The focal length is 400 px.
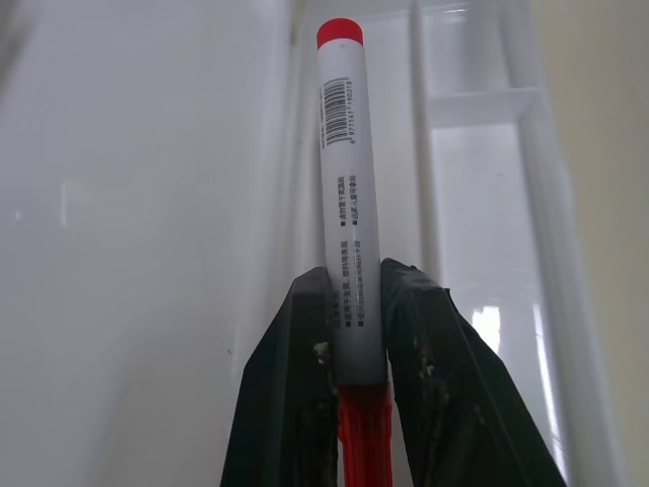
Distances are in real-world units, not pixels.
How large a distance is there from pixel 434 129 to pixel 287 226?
67 millimetres

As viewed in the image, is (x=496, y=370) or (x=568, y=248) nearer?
(x=496, y=370)

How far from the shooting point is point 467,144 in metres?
0.144

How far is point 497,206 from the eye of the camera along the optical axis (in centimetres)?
13.4

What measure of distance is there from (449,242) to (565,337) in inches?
1.71

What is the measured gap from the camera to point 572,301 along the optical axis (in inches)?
4.70

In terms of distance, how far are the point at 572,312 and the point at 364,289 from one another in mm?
72

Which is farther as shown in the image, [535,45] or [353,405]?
[535,45]

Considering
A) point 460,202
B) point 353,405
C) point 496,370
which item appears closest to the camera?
point 496,370

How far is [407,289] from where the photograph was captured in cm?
7.6

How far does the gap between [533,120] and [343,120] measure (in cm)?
8.5

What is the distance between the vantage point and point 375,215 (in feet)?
0.320

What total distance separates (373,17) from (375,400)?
0.157 m

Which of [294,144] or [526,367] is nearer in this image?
[526,367]

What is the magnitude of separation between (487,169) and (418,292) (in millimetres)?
83

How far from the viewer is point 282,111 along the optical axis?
0.150 meters

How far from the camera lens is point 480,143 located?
0.143 meters

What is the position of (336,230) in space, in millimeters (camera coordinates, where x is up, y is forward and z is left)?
(3, 93, -3)

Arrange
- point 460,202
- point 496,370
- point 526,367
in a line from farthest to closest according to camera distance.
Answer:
point 460,202 > point 526,367 > point 496,370

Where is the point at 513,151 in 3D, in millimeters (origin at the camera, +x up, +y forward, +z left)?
(33, 140, -66)

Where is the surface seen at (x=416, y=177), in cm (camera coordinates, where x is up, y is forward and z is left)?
(2.4, 14.3, -3.3)

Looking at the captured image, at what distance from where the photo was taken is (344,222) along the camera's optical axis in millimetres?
93

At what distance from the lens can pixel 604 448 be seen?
104mm
